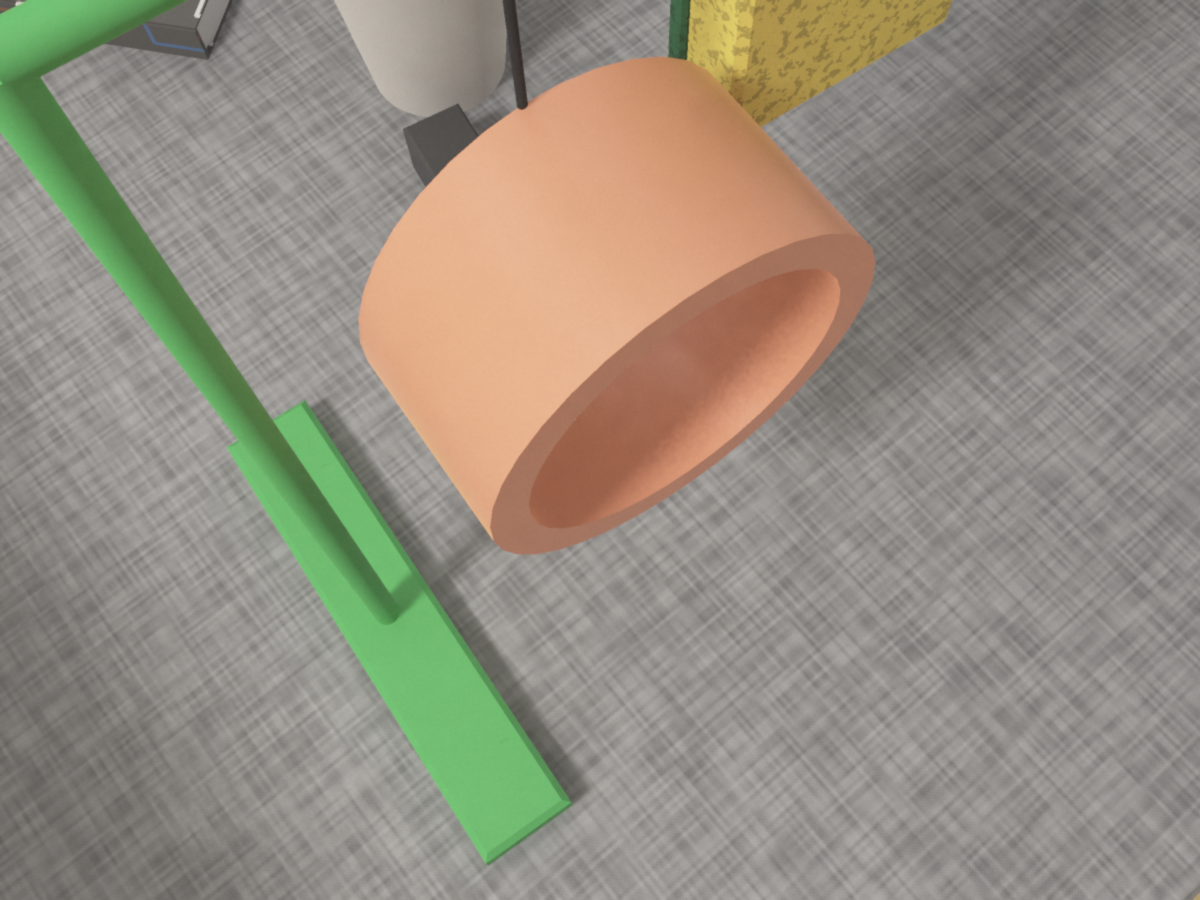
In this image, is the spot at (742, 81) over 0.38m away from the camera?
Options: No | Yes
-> No
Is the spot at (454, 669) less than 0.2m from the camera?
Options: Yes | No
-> No
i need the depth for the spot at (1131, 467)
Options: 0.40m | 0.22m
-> 0.40m
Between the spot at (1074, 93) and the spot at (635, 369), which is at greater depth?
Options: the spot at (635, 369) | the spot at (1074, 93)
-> the spot at (1074, 93)
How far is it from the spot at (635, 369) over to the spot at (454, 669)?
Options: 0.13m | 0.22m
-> 0.13m
